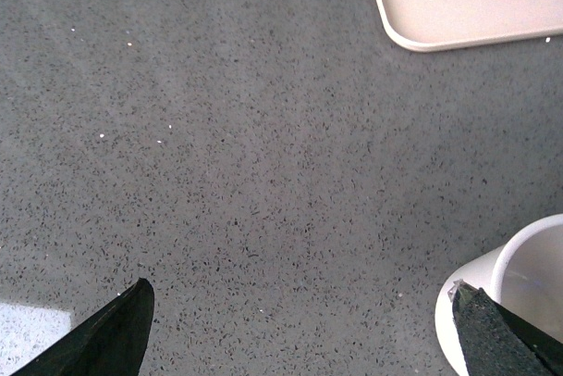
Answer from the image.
from the fingertips, is the pale pink tray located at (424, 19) under 60 cm away
(Y/N)
Y

